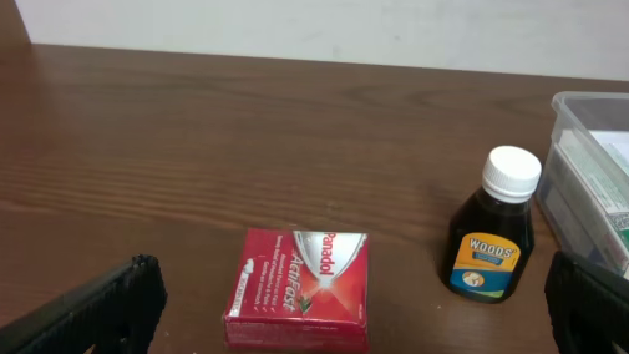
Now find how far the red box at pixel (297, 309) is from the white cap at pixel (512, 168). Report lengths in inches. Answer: 5.9 in.
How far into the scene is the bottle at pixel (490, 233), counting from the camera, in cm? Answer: 24.6 cm.
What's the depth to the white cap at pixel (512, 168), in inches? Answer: 9.0 in.
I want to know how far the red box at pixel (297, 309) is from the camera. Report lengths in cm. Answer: 23.8 cm.
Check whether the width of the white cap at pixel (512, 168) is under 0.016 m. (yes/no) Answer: No.
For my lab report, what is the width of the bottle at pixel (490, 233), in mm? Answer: 46 mm.
